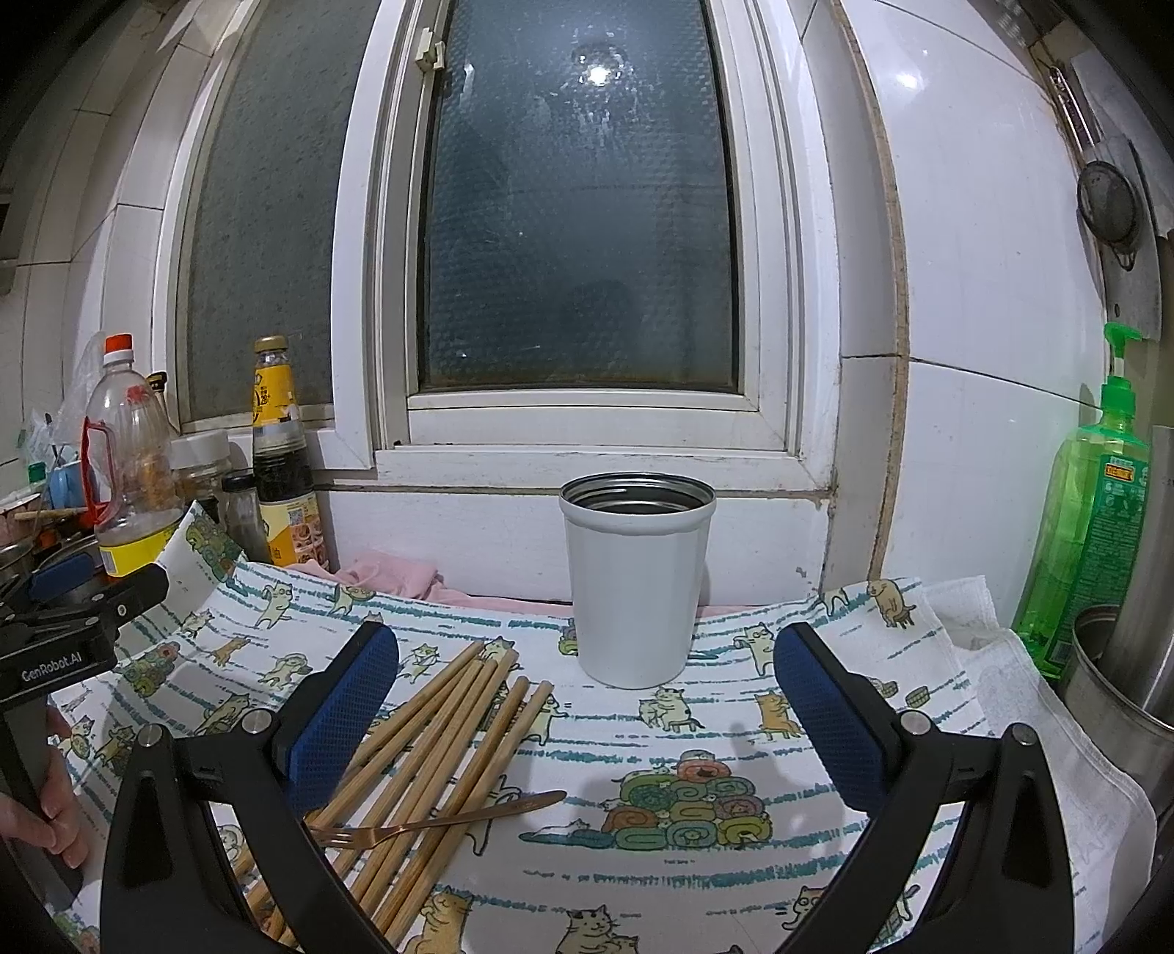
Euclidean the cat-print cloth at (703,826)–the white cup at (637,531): 0.15m
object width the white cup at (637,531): 0.07m
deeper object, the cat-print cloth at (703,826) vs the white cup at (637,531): the white cup
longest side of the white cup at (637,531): 0.14m
